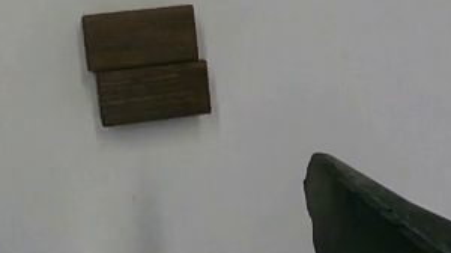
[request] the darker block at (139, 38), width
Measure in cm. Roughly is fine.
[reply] 3 centimetres
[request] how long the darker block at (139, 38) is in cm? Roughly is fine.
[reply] 6 centimetres
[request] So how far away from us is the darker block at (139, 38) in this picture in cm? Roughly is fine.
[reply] 31 centimetres
